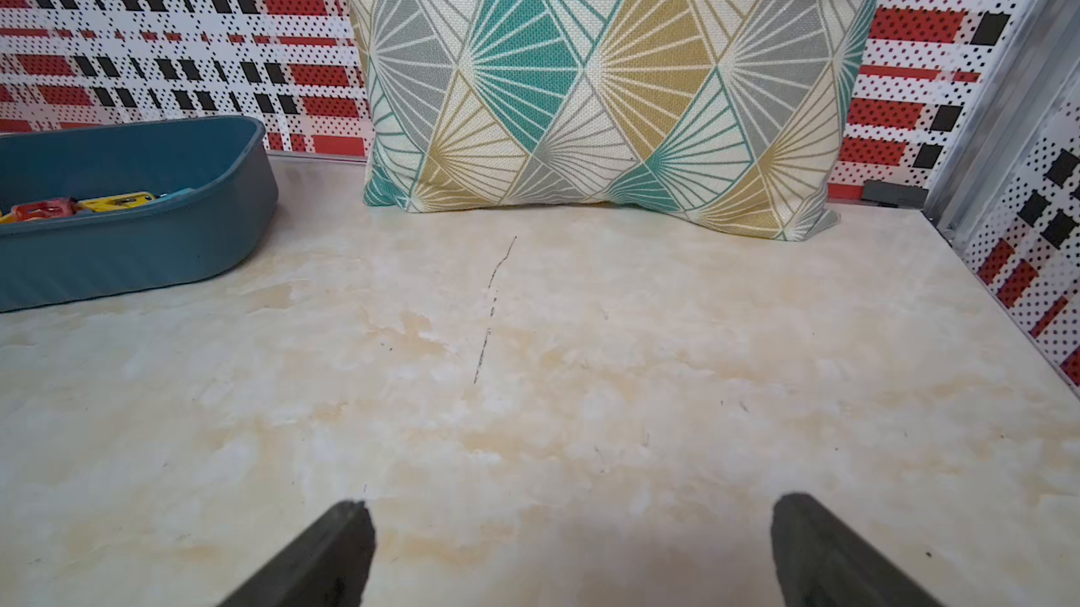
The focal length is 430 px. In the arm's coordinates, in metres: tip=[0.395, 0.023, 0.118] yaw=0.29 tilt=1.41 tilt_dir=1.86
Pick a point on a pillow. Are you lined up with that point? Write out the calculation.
Pillow: at (621, 54)
Going straight down, the gripper lands: below the image
Offset right in the image ~ 0.030 m
Offset up in the image ~ 0.241 m
Image right, in the arm's axes = (cos(yaw), sin(yaw)) = (cos(0.29), sin(0.29)) = (0.958, 0.286)
Image up, in the arm's axes = (-sin(yaw), cos(yaw)) = (-0.286, 0.958)
Move = offset right * image right + offset up * image up = 0.030 * (0.958, 0.286) + 0.241 * (-0.286, 0.958) = (-0.040, 0.239) m
Target = tip + move = (0.395, 0.023) + (-0.040, 0.239) = (0.355, 0.262) m
Length of the move = sqrt((-0.040)**2 + 0.239**2) = 0.242 m
Lined up (within 0.02 m)? 0.242 >= 0.02, so no
